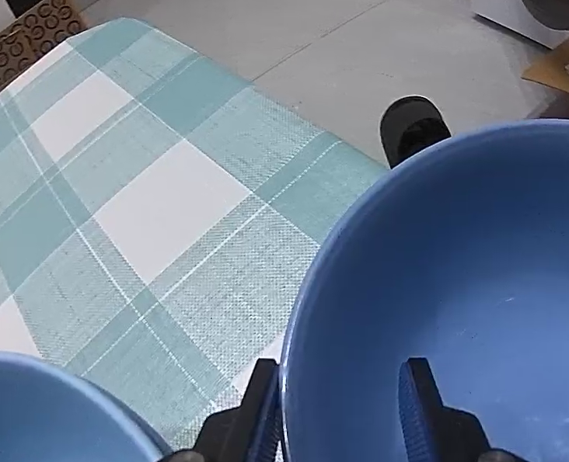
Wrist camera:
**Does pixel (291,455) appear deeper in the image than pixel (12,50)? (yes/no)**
No

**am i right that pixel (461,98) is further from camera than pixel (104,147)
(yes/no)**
Yes

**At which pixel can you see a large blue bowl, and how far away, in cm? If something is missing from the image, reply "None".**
(549,324), 16.5 cm

